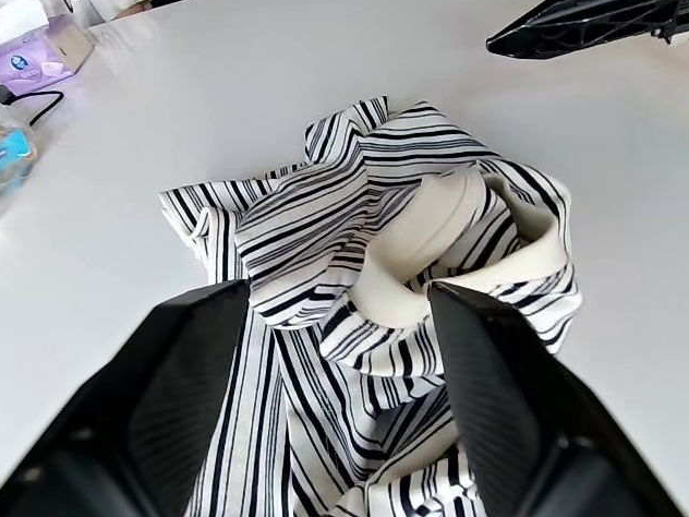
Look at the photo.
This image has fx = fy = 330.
The camera is separated from the cream collar at [433, 230] by 138mm.
The camera is separated from the surface at [339, 164] by 227mm.
The camera is separated from the surface at [278, 344] by 174mm.
The camera is separated from the surface at [98, 38] by 633mm.
The camera is separated from the surface at [490, 278] by 126mm.
The camera is separated from the surface at [478, 212] by 140mm.
Looking through the camera, the surface at [487, 242] is about 136mm away.
The camera is separated from the surface at [266, 287] by 164mm.
